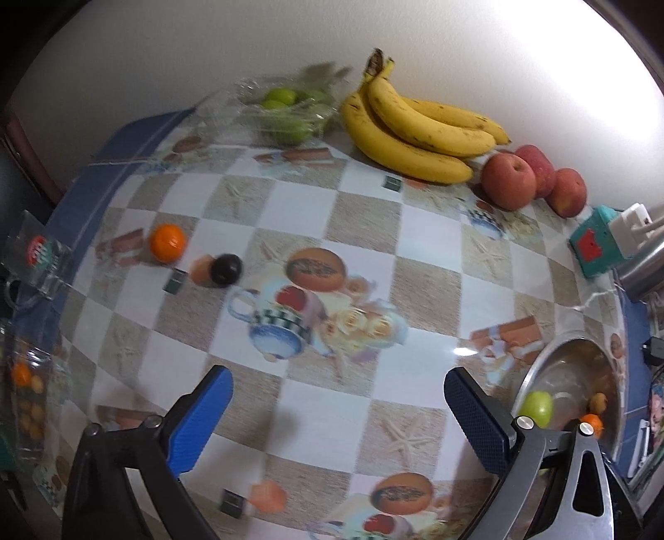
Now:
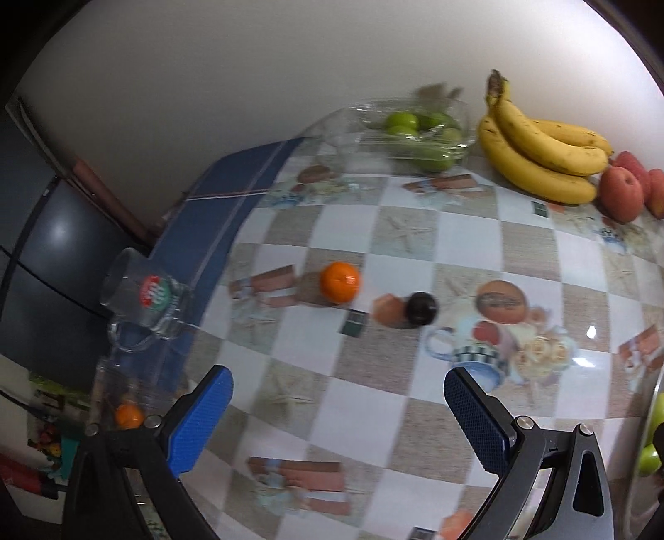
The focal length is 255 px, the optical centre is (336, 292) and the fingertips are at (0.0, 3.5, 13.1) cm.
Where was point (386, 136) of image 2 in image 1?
[258, 109]
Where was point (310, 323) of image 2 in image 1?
[144, 281]
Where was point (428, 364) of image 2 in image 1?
[229, 323]
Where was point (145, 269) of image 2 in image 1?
[33, 230]
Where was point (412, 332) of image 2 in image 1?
[218, 292]
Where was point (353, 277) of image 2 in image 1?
[178, 239]
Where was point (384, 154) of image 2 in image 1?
[252, 127]
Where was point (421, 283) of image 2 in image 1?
[238, 247]
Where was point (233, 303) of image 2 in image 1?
[96, 263]
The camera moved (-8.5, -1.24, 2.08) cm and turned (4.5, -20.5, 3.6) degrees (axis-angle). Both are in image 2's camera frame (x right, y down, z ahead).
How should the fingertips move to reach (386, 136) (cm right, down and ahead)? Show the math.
In image 1: (258, 109)
Lens distortion: too large to triangulate
Estimated depth ≈ 25.2 cm
Right of the camera ≈ 5.8 cm
Down from the camera ≈ -18.2 cm
From the fingertips = (right, down, depth) - fingertips = (5.8, -18.2, 25.2) - (0.0, 3.5, 13.1) = (5.8, -21.7, 12.1) cm
Would the fingertips close on that exact spot? no
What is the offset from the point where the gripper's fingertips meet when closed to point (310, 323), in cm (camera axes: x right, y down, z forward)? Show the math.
In image 1: (144, 281)
Lens distortion: too large to triangulate
Estimated depth ≈ 23.6 cm
Right of the camera = (x - centre x) * depth / focal length = (310 - 336) * 23.6 / 255 = -2.4 cm
Down from the camera = (y - centre y) * depth / focal length = (323 - 292) * 23.6 / 255 = 2.9 cm
From the fingertips = (right, down, depth) - fingertips = (-2.4, 2.9, 23.6) - (0.0, 3.5, 13.1) = (-2.4, -0.6, 10.5) cm
Would the fingertips close on that exact spot? no
